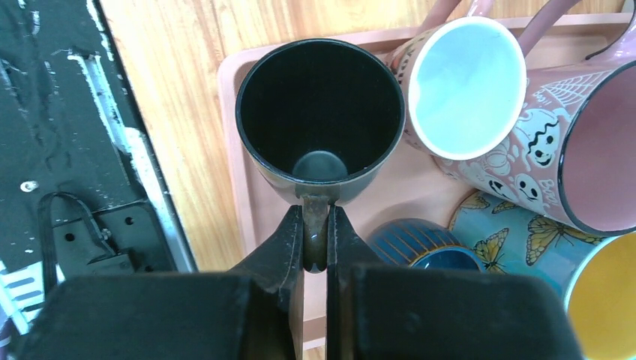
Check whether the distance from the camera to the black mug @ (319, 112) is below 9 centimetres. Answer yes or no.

No.

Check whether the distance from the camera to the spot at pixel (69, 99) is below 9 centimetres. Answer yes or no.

No.

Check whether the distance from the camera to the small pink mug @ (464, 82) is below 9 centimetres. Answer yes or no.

No.

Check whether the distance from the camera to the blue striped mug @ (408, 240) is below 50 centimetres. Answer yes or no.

Yes.

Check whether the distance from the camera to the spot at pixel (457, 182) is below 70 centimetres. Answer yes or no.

Yes.

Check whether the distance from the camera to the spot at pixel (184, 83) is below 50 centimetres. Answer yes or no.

Yes.

